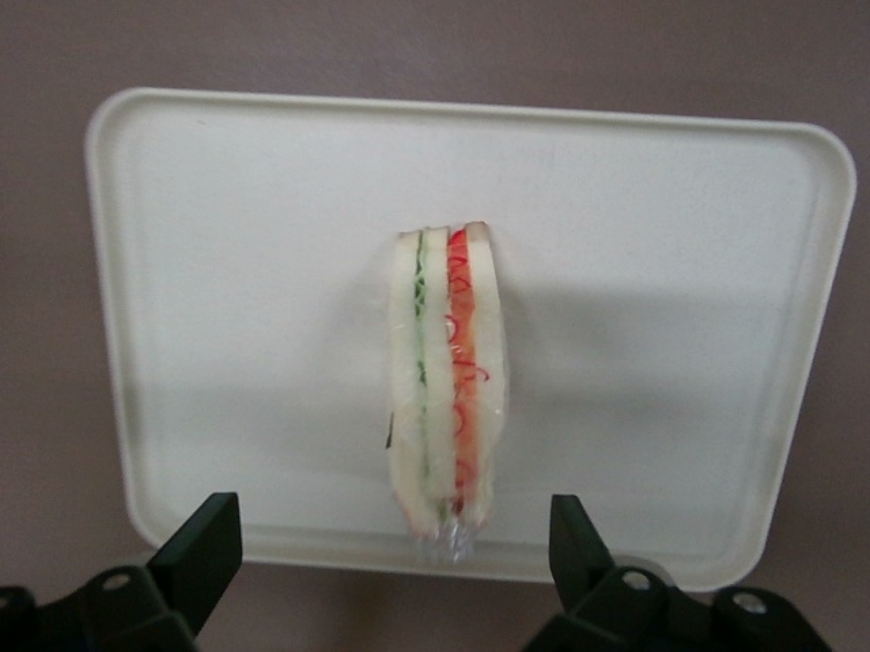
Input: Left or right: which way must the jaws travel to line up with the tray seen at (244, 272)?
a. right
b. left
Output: b
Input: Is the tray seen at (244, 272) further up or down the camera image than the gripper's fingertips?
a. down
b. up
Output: b
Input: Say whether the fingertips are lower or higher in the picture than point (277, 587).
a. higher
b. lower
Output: a
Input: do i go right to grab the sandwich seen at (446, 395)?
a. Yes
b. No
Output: a
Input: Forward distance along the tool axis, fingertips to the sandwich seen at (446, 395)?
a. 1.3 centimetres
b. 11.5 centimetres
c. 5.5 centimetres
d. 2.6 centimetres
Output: c
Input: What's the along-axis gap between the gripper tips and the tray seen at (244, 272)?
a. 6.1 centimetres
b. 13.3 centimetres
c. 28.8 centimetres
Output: b
